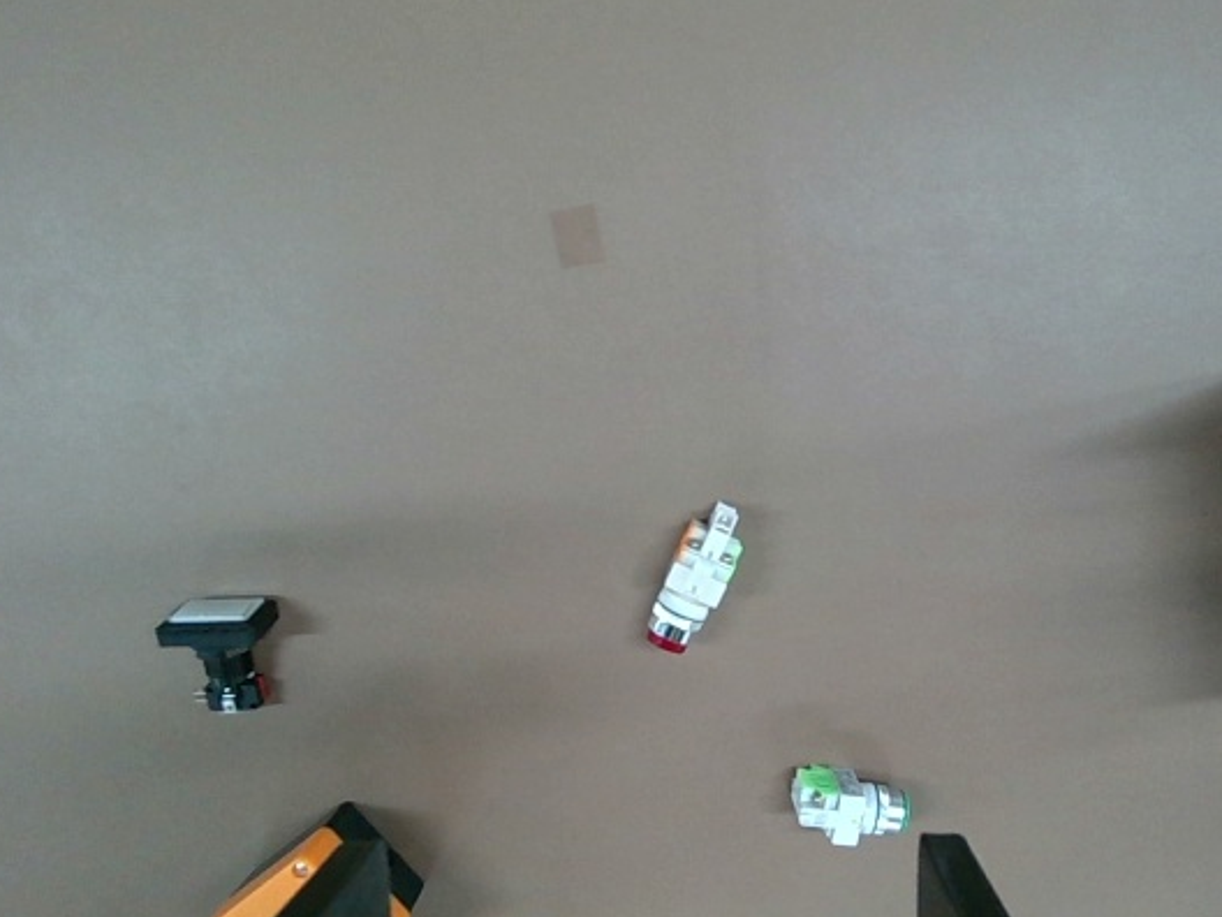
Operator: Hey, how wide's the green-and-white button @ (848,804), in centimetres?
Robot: about 4.2 cm
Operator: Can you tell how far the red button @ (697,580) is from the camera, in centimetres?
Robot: about 46.4 cm
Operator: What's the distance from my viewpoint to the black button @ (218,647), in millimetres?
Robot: about 462 mm
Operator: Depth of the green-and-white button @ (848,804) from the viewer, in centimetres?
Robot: about 48.8 cm
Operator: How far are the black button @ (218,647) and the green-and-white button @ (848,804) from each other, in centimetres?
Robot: about 34.3 cm
